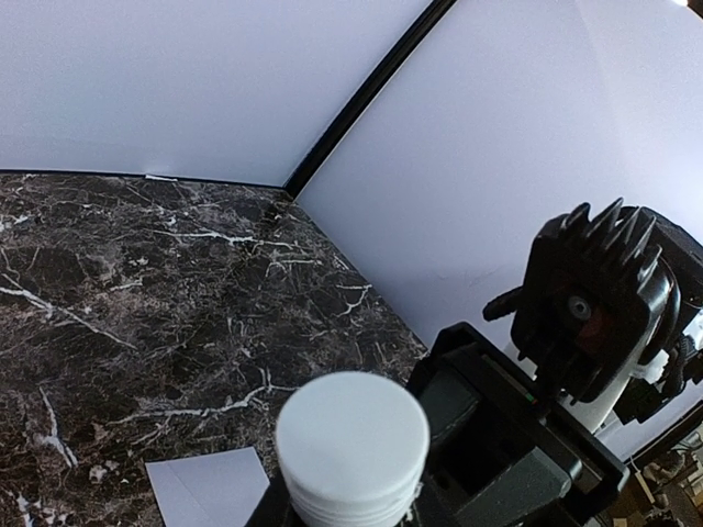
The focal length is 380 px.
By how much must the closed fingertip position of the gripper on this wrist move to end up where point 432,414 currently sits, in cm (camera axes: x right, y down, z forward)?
(2.8, -0.4, 2.6)

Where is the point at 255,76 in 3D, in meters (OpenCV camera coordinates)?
(-0.145, -0.315, 0.565)

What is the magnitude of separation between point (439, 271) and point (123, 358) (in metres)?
0.620

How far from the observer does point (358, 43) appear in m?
0.665

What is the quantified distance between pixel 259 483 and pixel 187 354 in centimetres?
14.8

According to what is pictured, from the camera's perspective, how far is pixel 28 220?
1.034 ft

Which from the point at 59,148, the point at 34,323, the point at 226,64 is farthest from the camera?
the point at 226,64

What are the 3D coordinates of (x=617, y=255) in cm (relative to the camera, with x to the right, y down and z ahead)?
(6.0, -0.2, 6.7)

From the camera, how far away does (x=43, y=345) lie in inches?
9.82

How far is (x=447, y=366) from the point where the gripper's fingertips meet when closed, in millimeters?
59

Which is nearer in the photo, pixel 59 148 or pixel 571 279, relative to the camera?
pixel 571 279

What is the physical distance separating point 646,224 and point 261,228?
61.8 cm

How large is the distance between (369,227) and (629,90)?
0.640m

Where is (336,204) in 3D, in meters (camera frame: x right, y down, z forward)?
(-0.013, -0.142, 0.875)

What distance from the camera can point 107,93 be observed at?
0.397 m

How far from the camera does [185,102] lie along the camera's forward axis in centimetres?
50.8

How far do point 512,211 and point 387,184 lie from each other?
276 millimetres

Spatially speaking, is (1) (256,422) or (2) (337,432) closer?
(2) (337,432)

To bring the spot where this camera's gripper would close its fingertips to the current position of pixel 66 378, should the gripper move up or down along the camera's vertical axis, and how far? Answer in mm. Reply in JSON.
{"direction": "down", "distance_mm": 40}

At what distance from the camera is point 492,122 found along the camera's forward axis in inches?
26.90

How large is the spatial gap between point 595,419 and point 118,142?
61.0 centimetres

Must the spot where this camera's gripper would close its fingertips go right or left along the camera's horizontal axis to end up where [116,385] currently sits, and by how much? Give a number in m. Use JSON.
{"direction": "left", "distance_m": 0.199}

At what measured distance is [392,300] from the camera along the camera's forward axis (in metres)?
0.823

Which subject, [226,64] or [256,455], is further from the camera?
[226,64]

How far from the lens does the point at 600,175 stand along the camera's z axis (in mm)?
587

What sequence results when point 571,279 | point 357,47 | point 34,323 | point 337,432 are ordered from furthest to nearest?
point 357,47 → point 34,323 → point 571,279 → point 337,432

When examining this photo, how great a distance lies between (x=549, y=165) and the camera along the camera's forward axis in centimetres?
63.8
